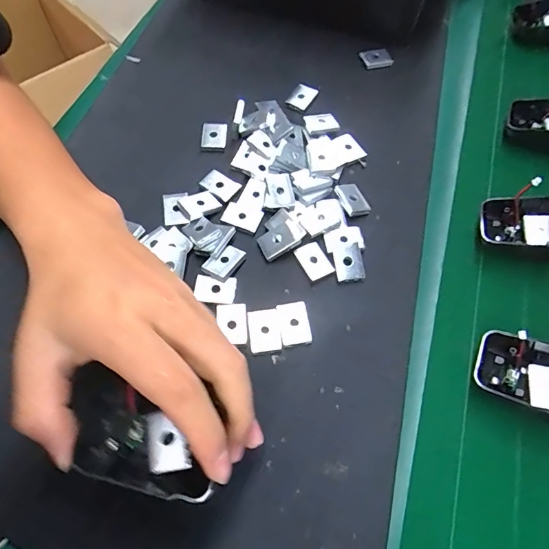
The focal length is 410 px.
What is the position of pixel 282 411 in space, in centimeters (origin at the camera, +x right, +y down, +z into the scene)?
(0.5, 8.3, 25.2)

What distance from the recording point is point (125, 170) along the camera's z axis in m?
0.334

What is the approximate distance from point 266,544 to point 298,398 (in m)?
0.078

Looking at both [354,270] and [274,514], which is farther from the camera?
[354,270]

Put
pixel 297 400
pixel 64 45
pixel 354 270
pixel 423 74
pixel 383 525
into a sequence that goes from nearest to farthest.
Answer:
1. pixel 383 525
2. pixel 297 400
3. pixel 354 270
4. pixel 423 74
5. pixel 64 45

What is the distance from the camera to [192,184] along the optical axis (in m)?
0.329

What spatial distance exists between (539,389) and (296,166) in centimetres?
22.9

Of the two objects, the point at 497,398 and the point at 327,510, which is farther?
the point at 497,398

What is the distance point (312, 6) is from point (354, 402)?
15.16 inches

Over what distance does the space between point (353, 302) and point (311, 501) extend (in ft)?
0.415

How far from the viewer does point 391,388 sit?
0.260m

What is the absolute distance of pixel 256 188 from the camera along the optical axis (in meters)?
0.325

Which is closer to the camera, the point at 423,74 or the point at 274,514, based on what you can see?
the point at 274,514

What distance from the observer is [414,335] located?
0.280 metres

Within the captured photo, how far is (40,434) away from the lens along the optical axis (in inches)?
7.47

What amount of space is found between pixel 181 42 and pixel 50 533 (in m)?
0.432

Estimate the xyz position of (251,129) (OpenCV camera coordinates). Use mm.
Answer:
(-20, -124, 355)

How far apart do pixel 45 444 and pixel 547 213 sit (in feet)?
1.182

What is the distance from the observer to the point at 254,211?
31.6cm

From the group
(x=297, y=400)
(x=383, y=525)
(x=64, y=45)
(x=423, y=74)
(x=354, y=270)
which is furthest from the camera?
(x=64, y=45)

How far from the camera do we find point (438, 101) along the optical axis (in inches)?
16.02

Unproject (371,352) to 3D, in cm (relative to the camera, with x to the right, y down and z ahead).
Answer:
(6.4, 5.1, 27.0)

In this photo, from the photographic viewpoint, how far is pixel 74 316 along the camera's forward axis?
0.186m
